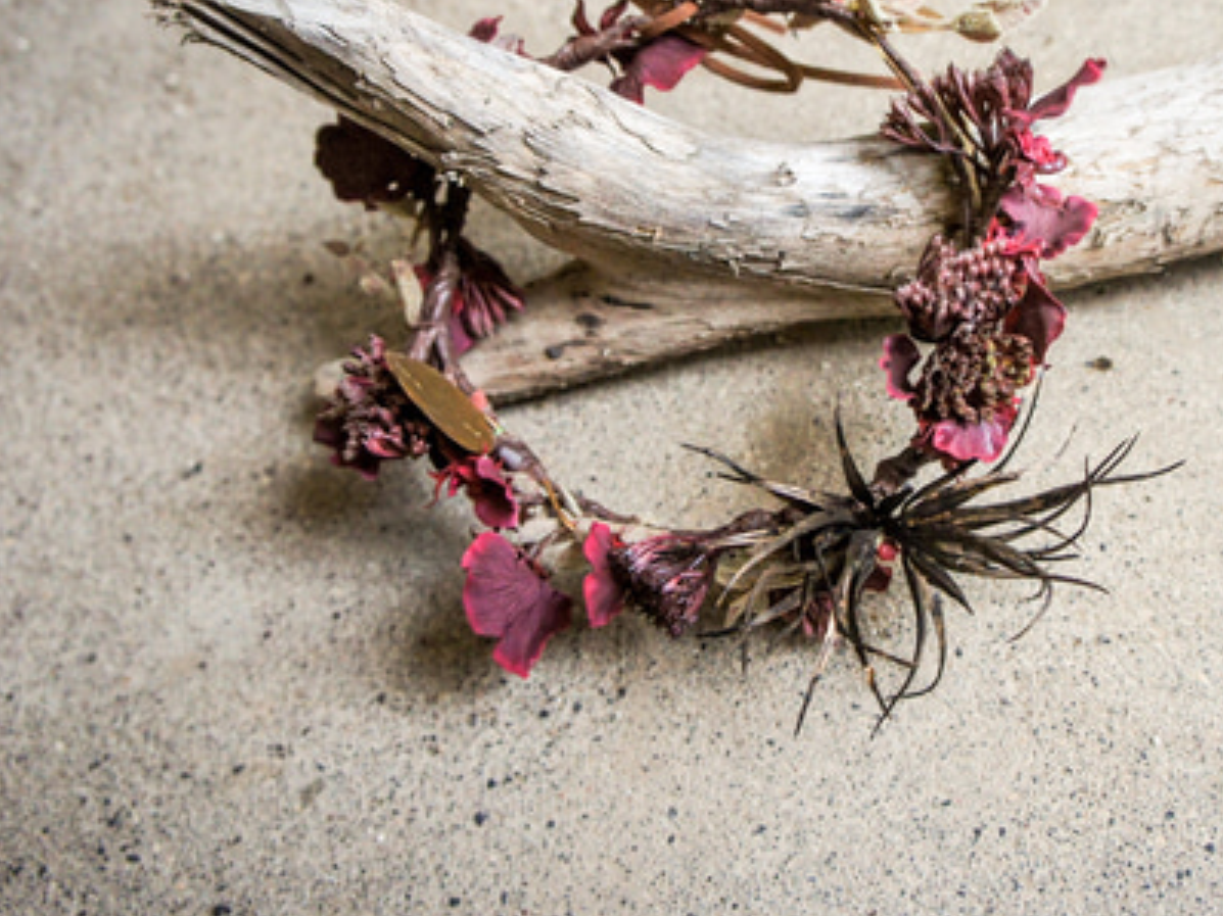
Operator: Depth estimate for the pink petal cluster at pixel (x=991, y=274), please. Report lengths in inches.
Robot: about 14.6 in
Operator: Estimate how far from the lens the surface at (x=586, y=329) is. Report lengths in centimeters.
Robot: about 45.2 cm
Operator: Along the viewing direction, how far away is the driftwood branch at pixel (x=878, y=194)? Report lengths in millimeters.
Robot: about 421 mm
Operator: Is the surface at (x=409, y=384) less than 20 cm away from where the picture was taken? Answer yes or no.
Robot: no
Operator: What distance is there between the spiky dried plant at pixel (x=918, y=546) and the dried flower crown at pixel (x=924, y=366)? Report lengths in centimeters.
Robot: about 4.6 cm
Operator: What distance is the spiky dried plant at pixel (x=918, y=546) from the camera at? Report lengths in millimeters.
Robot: about 386 mm
